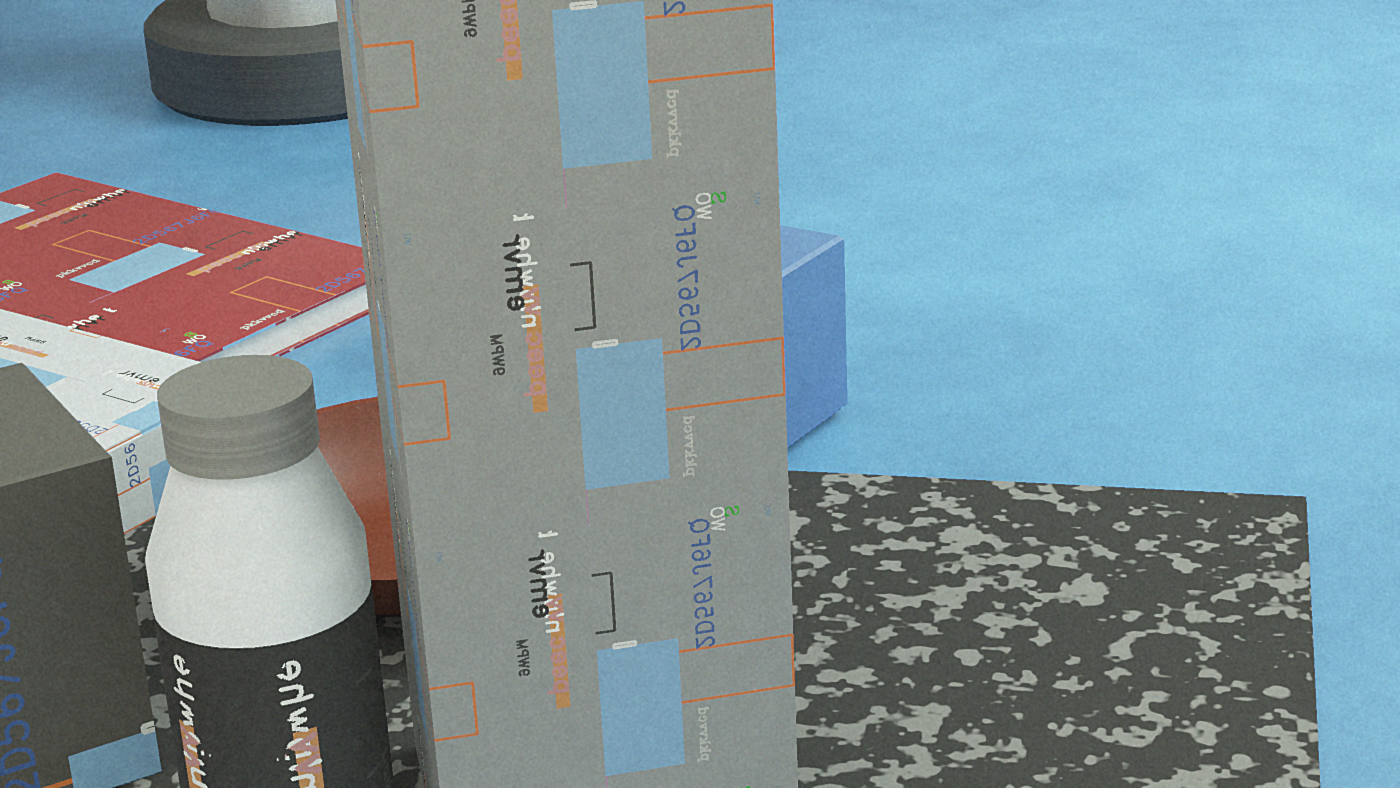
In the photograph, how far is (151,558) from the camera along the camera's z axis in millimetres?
478

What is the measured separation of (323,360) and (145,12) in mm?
466

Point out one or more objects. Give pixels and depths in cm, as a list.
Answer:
- bottle [262,589]: 46.7 cm

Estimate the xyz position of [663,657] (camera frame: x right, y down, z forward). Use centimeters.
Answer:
(-0.7, 5.2, 48.4)

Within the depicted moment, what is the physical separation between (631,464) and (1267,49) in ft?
2.145

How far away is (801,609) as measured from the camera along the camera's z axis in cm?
61.3

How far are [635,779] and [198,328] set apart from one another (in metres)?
0.333

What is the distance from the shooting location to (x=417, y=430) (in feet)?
1.486

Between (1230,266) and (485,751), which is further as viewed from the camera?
(1230,266)

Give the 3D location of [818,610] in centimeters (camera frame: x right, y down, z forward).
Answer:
(3.0, 5.4, 61.2)

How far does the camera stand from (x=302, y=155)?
0.970 meters

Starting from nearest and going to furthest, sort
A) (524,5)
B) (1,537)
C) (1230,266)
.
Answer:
(524,5), (1,537), (1230,266)

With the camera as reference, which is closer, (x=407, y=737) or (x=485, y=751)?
(x=485, y=751)

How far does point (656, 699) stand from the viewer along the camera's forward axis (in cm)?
48.7

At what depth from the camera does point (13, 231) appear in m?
0.867

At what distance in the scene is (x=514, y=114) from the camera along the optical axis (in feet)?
1.420

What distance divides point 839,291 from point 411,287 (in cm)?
27.9

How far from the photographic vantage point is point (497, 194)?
1.437 ft
